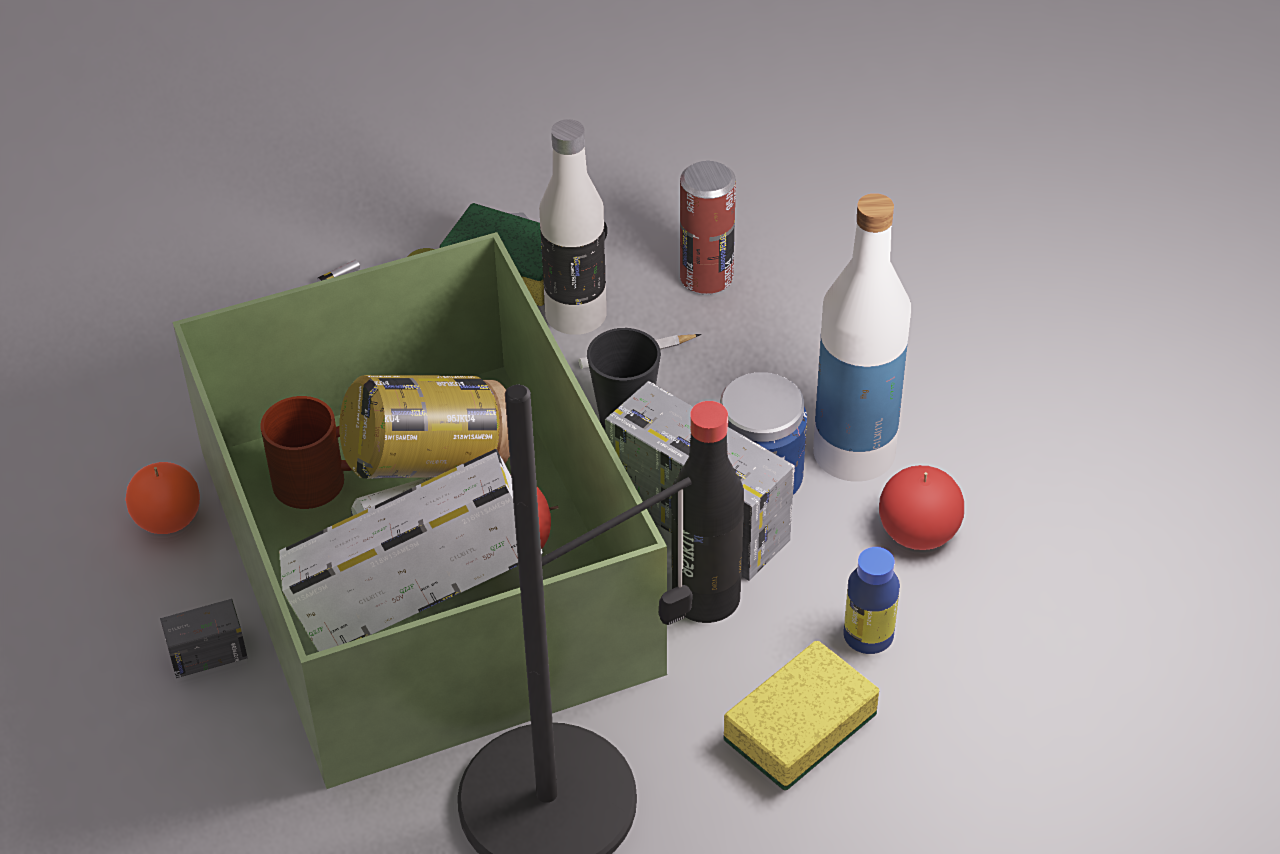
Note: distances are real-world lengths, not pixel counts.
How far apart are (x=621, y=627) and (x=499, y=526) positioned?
137 millimetres

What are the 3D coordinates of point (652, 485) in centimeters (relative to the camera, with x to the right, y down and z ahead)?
(1.1, 5.2, 198.7)

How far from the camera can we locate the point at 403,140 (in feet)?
7.842

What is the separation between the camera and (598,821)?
179.4cm

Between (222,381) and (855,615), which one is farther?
(222,381)

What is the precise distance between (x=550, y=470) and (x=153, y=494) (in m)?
0.356

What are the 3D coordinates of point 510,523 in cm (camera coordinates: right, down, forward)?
(-10.3, 7.7, 178.9)

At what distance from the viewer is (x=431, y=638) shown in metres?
1.750

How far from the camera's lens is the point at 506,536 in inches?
70.59

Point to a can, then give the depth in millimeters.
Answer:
(707, 227), 2154 millimeters

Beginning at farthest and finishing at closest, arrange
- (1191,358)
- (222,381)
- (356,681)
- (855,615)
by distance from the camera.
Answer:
(1191,358) > (222,381) > (855,615) > (356,681)

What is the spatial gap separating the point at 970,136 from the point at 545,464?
0.637 m

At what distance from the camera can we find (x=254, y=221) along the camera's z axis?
230.5 centimetres

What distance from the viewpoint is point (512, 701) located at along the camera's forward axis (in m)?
1.849

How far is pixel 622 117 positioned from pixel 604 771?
0.846 metres

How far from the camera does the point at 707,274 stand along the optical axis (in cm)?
219.9

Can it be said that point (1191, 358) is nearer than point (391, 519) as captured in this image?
No

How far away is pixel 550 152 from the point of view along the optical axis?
7.789ft
